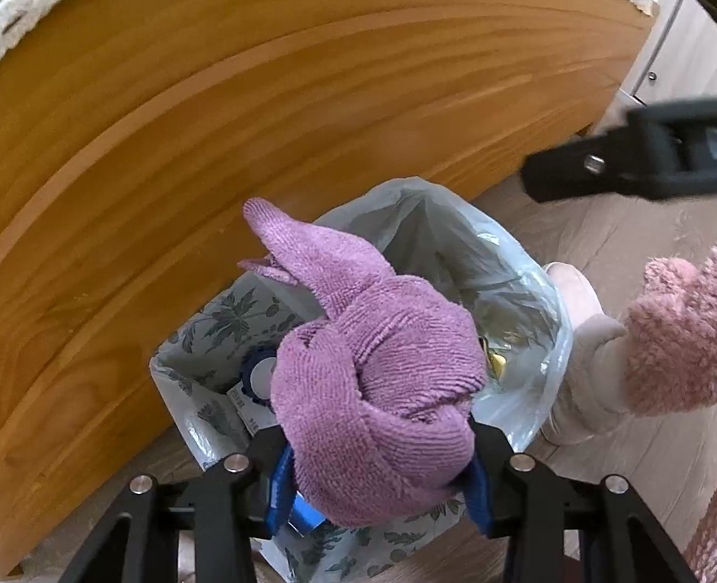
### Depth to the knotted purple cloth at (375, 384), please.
8.8 cm

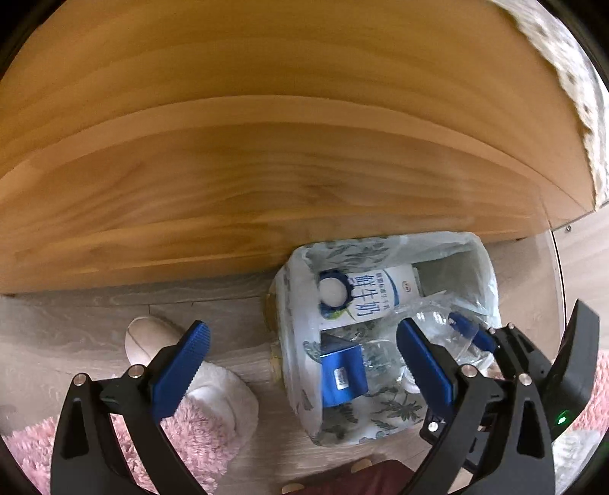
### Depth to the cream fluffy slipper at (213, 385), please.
24.6 cm

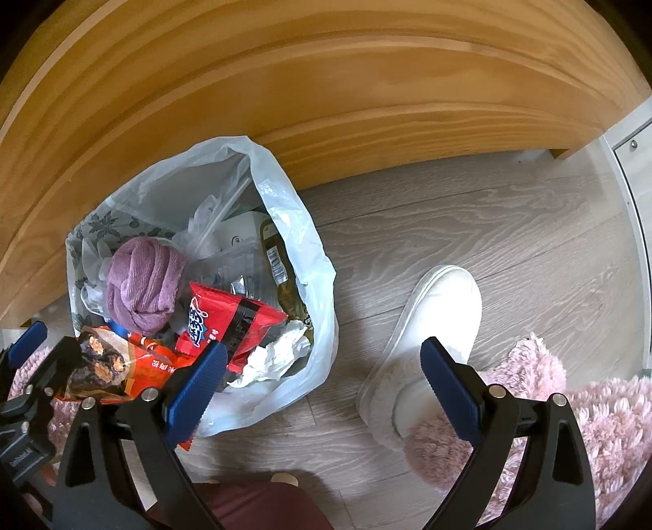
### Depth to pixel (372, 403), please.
25.2 cm

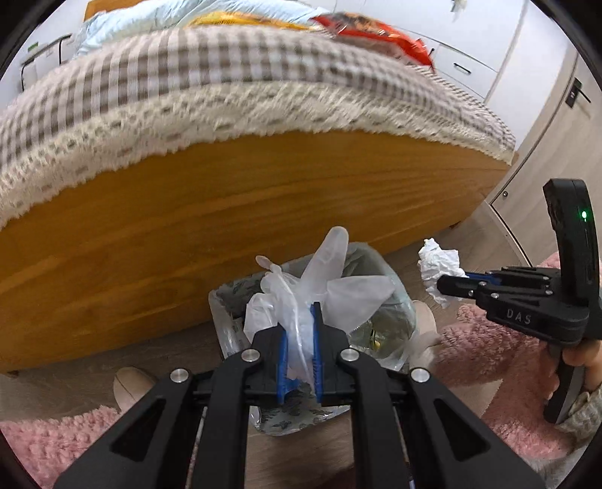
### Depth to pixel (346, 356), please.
7.6 cm

